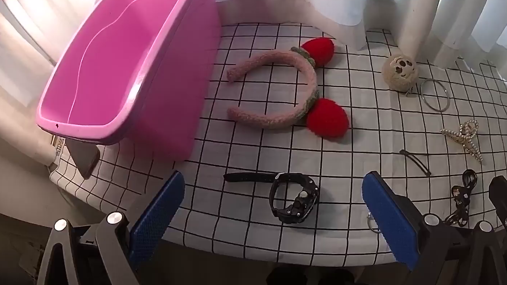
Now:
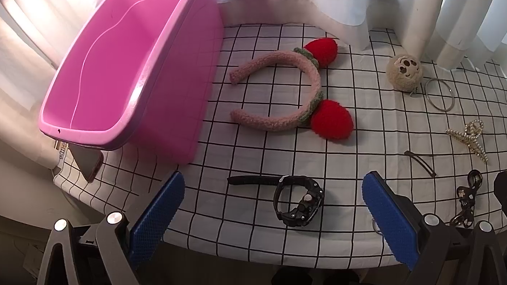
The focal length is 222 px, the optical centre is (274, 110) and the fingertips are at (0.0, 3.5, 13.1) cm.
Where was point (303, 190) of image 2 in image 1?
[299, 187]
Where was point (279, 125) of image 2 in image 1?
[275, 123]
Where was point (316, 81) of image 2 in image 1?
[313, 80]
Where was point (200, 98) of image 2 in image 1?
[197, 95]
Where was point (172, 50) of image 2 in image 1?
[170, 47]
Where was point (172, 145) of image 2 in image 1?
[169, 141]
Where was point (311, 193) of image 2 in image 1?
[307, 190]
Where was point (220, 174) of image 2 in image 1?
[216, 171]
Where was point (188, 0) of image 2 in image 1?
out of view
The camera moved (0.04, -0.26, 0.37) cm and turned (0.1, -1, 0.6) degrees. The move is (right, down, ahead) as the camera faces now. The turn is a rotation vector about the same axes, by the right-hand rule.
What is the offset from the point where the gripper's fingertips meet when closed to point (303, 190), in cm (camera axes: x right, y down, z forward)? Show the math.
In image 1: (299, 187)
Lens distortion: small
Without the rotation = (299, 187) rotated by (-0.1, 1, -0.6) degrees = (304, 187)
Disparity in y = 187 - 190 = -3 px, too small to triangulate
Estimated depth ≈ 30.7 cm
Right of the camera ≈ 4.2 cm
Down from the camera ≈ 11.7 cm
From the fingertips = (right, down, depth) - fingertips = (4.2, 11.7, 30.7) - (0.0, 3.5, 13.1) = (4.2, 8.2, 17.6) cm
Between the fingers? no
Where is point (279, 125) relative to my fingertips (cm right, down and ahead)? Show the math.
In image 1: (275, 123)
Lens distortion: small
Without the rotation = (275, 123) rotated by (-0.1, 1, -0.6) degrees = (279, 123)
Disparity in y = 123 - 125 = -2 px, too small to triangulate
Estimated depth ≈ 33.1 cm
Right of the camera = (x - centre x) · depth / focal length = (279 - 274) · 33.1 / 222 = 0.7 cm
Down from the camera = (y - centre y) · depth / focal length = (125 - 110) · 33.1 / 222 = 2.2 cm
From the fingertips = (right, down, depth) - fingertips = (0.7, 2.2, 33.1) - (0.0, 3.5, 13.1) = (0.7, -1.3, 20.0) cm
Between the fingers? no
